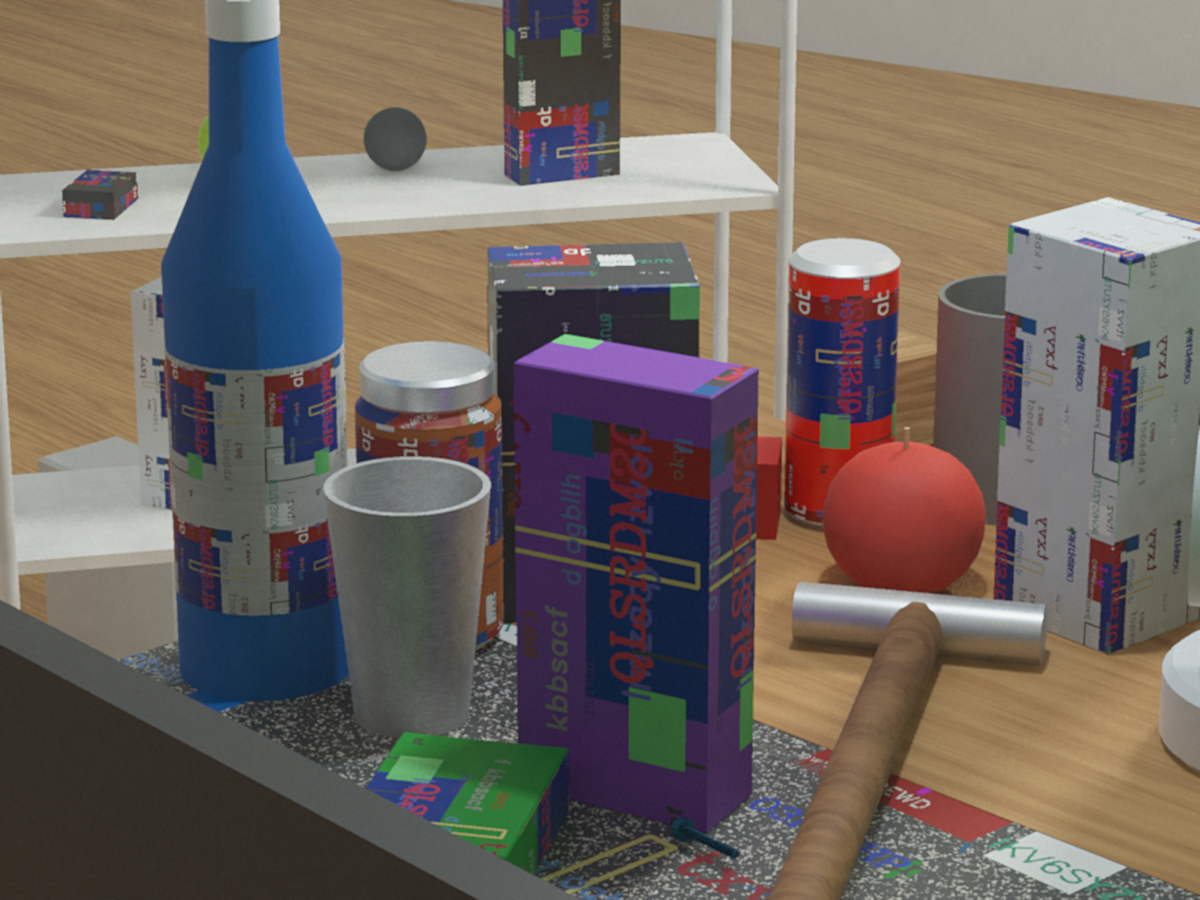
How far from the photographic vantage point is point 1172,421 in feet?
5.007

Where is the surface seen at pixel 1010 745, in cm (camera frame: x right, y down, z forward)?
(17.1, 12.3, 145.2)

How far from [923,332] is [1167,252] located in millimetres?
2765

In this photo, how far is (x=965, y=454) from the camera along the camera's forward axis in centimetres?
168.5

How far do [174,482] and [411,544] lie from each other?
12.6 centimetres

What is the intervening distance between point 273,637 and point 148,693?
0.443 meters

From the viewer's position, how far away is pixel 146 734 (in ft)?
3.365

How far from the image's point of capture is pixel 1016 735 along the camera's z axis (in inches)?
57.53

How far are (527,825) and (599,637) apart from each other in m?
0.089

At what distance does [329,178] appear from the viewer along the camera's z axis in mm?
2890

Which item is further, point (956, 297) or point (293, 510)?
point (956, 297)

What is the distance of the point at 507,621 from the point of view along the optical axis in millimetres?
1575

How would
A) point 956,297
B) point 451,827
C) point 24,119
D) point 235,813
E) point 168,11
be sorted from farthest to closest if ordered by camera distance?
1. point 168,11
2. point 24,119
3. point 956,297
4. point 451,827
5. point 235,813

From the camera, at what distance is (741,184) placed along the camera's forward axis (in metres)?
2.872

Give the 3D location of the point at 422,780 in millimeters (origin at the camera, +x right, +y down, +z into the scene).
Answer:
(-69, 129, 1355)

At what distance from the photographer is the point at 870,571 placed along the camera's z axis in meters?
1.578

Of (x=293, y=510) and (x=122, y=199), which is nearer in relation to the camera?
(x=293, y=510)
